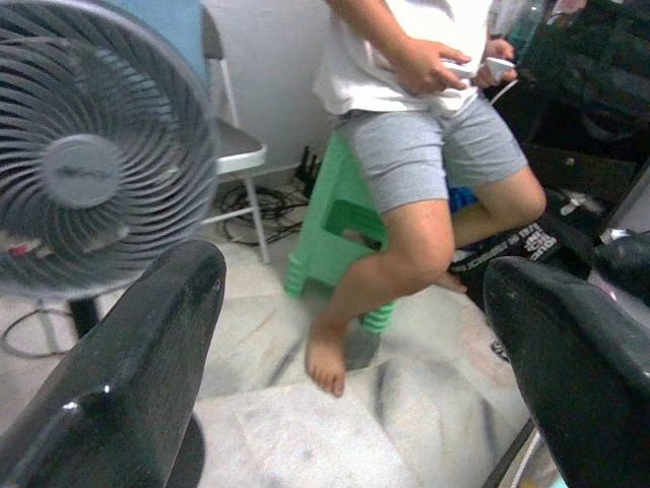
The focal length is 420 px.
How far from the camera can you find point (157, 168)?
0.400 metres

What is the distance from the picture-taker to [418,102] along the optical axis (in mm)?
855

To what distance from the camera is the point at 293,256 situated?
1204 millimetres

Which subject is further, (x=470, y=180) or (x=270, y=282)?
(x=270, y=282)

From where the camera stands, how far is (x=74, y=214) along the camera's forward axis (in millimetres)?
370

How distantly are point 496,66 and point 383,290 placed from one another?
1.824ft

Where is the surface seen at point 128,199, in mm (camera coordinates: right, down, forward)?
(-193, -42, 393)

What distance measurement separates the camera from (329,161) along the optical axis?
1.070 m

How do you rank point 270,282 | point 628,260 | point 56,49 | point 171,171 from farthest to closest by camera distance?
point 270,282
point 171,171
point 56,49
point 628,260

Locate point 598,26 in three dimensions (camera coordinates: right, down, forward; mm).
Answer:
(698, -566, 1077)

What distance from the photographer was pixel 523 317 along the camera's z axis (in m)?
0.085

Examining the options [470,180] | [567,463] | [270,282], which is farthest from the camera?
[270,282]

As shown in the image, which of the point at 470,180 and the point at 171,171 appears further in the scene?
the point at 470,180

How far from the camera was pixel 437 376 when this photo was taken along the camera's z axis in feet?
3.674

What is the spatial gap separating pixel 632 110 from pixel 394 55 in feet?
2.193

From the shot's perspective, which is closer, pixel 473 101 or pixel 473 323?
pixel 473 101

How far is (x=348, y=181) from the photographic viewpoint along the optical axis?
1.070m

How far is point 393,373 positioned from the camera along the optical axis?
1089 millimetres

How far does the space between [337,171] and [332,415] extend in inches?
23.29

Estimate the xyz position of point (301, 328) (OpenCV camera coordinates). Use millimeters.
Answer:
(-80, 233, 1134)

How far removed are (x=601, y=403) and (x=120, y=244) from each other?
0.425 m

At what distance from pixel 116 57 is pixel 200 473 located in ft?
2.401

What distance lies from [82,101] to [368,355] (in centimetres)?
93.6
